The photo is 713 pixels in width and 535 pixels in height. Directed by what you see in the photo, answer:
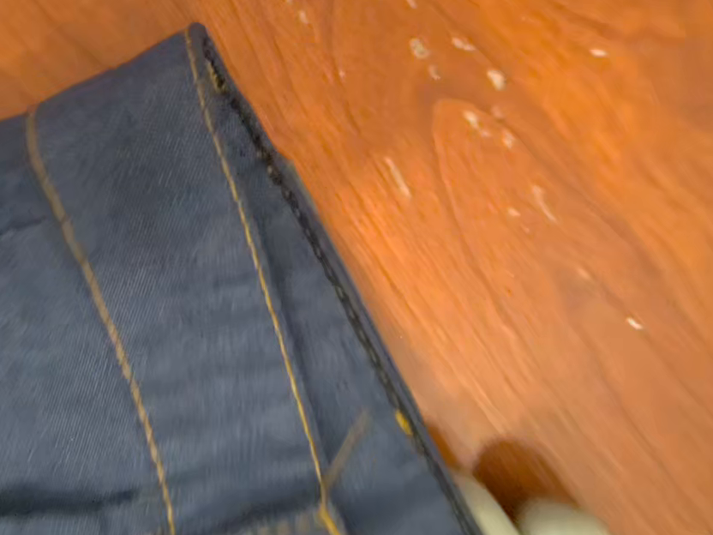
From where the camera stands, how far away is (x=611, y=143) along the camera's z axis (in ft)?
0.536

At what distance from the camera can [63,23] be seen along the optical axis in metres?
0.126

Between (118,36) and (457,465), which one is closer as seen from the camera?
(118,36)

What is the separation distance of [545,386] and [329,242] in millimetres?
68

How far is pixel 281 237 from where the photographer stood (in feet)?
0.451

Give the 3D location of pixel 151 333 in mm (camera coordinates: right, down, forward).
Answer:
(-49, 15, 130)

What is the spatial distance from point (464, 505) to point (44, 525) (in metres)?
0.102

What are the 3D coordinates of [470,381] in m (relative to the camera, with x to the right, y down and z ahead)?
(0.027, 0.027, 0.164)

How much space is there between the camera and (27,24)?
0.407 feet

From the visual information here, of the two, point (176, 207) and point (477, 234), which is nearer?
point (176, 207)

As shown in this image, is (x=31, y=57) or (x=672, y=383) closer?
(x=31, y=57)

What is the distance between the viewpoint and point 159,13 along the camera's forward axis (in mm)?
132

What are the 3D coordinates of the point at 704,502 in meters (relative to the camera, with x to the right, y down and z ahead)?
(0.084, 0.057, 0.184)

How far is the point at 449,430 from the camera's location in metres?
0.165

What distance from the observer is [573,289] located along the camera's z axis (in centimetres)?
16.7

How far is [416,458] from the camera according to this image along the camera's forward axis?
14.4cm

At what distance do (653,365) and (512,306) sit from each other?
38 millimetres

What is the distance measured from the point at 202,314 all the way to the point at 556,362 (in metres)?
0.092

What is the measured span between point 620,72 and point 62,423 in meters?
0.157

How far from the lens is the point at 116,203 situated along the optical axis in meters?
0.122

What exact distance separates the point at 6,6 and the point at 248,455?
0.391ft
